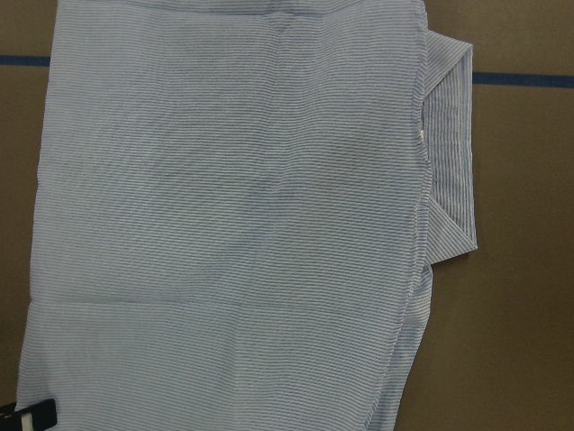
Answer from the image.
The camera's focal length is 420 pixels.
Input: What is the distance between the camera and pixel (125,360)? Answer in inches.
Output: 13.6
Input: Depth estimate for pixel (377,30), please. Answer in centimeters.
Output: 34.1
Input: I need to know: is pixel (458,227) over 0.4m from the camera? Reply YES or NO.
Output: NO.
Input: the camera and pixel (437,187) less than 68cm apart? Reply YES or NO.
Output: YES.
